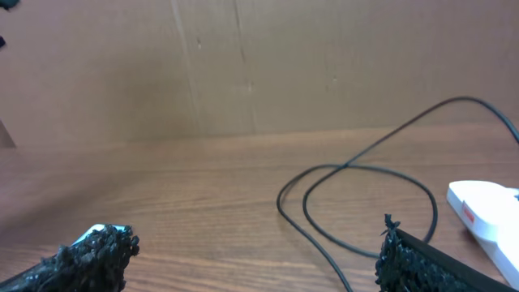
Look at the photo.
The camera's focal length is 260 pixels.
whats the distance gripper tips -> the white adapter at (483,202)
Roughly 28.5cm

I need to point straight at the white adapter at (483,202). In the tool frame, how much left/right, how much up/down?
Right 22.8cm and down 9.1cm

